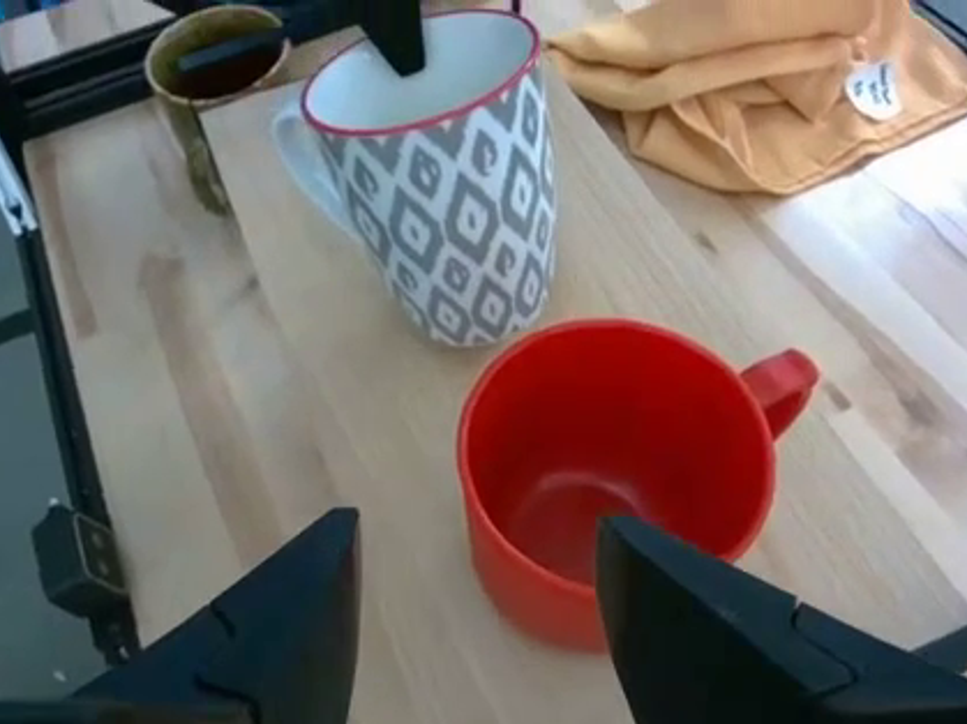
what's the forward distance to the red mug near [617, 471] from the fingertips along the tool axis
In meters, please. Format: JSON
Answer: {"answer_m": 0.158}
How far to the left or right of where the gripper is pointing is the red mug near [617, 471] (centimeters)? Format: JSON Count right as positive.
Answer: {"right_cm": 6.0}
